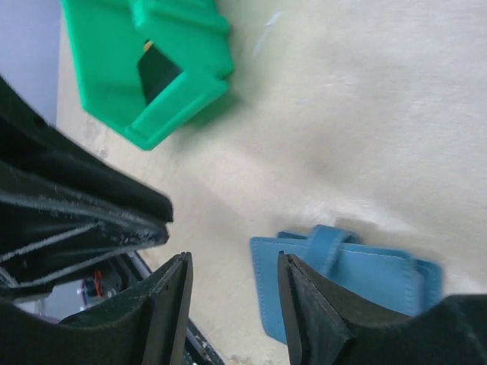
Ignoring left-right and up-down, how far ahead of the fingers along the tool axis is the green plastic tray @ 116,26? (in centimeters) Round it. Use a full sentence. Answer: The forward distance from the fingertips along the approach axis to the green plastic tray @ 116,26 is 24 cm.
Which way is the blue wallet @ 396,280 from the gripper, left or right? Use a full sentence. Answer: With respect to the fingers, the blue wallet @ 396,280 is located on the right.
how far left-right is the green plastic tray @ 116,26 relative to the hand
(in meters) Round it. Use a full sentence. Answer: In the left-right direction, the green plastic tray @ 116,26 is displaced from the claw by 0.12 m to the left.
